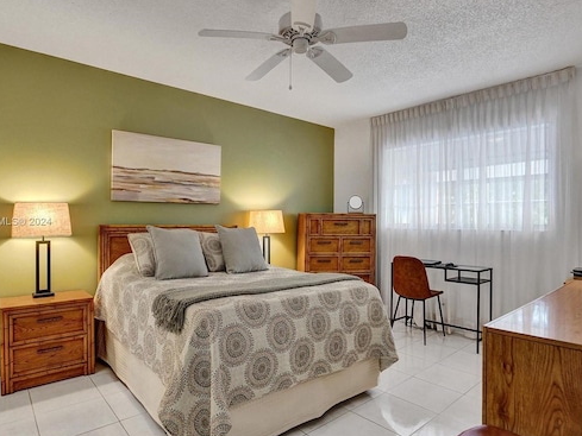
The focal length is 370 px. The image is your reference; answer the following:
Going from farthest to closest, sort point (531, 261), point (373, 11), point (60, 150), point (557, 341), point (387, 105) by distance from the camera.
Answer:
point (387, 105) > point (531, 261) > point (60, 150) > point (373, 11) > point (557, 341)

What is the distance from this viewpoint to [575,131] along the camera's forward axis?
11.5 ft

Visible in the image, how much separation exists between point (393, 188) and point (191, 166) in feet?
8.41

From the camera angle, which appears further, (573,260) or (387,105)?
(387,105)

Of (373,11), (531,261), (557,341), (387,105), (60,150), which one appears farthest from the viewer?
(387,105)

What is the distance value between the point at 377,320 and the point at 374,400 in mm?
559

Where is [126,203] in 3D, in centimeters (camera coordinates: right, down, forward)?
(-159, -14, 353)

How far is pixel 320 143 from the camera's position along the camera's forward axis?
215 inches

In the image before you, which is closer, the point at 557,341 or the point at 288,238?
the point at 557,341

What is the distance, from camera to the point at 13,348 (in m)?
2.54

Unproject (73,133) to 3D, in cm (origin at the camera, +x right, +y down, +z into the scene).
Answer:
(-192, -74, 322)

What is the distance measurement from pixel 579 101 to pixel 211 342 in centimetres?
382

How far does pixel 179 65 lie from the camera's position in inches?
130

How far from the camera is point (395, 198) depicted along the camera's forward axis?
15.9 feet

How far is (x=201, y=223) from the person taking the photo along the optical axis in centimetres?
406

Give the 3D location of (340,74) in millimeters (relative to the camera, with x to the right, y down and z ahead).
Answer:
(341, -996, 2592)

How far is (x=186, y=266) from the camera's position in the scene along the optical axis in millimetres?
2962

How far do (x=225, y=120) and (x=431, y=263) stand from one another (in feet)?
9.28

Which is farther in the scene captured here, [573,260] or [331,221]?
[331,221]

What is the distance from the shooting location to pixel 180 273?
291 centimetres

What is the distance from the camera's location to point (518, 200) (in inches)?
149

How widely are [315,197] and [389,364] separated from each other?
9.93 feet

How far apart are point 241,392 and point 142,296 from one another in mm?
981
